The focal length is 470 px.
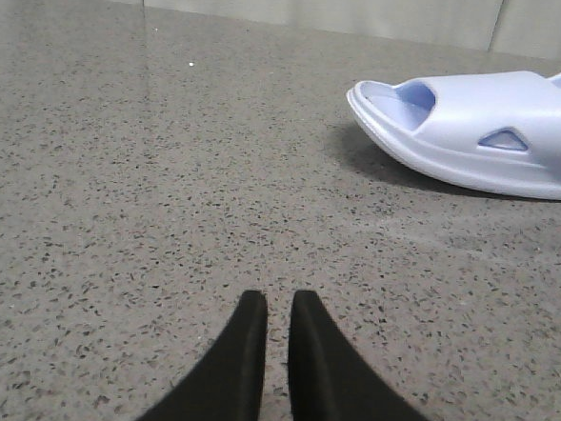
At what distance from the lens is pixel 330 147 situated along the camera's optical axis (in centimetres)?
31.6

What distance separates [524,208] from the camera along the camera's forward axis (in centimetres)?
28.0

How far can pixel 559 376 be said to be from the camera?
182 mm

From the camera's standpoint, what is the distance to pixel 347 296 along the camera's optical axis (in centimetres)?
20.2

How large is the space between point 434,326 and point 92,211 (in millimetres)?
163

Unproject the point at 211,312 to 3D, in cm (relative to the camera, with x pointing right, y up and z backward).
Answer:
(-2.7, -4.0, -18.6)

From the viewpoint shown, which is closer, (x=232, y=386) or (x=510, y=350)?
(x=232, y=386)

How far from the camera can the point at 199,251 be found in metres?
0.213

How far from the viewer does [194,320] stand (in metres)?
0.181

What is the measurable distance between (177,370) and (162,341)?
0.045 feet

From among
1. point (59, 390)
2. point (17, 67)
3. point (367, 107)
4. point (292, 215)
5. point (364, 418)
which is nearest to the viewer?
point (364, 418)

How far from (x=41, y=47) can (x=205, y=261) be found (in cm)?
30.6

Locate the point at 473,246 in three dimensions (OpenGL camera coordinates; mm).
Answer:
(99, -18, -243)

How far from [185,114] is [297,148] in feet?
0.280

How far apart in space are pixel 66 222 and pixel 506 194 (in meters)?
0.244

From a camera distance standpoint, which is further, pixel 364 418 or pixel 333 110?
pixel 333 110

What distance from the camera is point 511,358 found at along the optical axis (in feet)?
0.612

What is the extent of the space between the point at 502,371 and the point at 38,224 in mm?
203

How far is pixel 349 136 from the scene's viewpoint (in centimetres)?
33.4

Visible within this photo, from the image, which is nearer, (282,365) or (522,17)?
(282,365)

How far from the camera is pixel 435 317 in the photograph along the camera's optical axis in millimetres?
199

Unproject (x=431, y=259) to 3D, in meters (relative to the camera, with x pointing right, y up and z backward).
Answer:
(0.074, -0.024, -0.230)

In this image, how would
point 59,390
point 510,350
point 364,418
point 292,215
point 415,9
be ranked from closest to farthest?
point 364,418 < point 59,390 < point 510,350 < point 292,215 < point 415,9
